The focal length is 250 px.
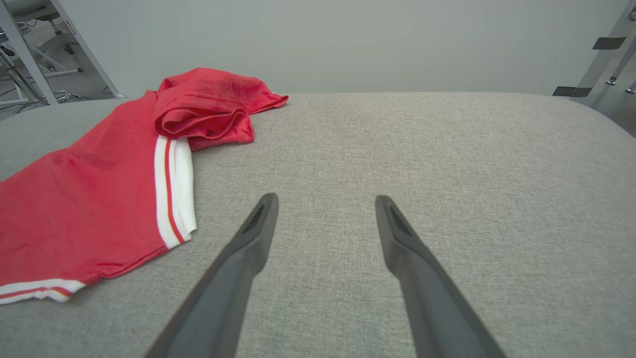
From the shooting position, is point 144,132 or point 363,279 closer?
point 363,279

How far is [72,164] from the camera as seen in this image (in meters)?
0.227

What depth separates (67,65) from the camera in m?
1.853

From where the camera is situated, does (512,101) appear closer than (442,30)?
Yes

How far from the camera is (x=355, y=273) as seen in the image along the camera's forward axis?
0.163 m

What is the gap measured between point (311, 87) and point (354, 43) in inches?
5.50

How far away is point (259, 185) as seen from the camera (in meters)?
0.225

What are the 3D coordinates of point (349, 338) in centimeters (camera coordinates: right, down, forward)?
(1.8, 9.2, 13.9)

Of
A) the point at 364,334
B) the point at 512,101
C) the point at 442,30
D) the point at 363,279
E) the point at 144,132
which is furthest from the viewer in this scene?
the point at 442,30

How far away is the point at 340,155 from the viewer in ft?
0.814

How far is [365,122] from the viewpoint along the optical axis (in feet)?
0.958

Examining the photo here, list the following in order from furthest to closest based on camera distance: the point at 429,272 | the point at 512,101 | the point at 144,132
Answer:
the point at 512,101 → the point at 144,132 → the point at 429,272

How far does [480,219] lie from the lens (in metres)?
0.186

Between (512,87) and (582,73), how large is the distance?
4.63 inches

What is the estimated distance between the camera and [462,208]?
0.194m

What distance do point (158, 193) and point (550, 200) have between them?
331 millimetres

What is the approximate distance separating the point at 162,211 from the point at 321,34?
45.7cm

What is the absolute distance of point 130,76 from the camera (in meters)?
0.680

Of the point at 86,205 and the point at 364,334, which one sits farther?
the point at 86,205

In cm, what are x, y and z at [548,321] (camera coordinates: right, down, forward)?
(13.7, 8.4, 13.7)

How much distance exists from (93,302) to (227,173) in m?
0.138

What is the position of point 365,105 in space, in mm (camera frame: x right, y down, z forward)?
(65, -99, 329)

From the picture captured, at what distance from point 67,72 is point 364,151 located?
8.591 feet
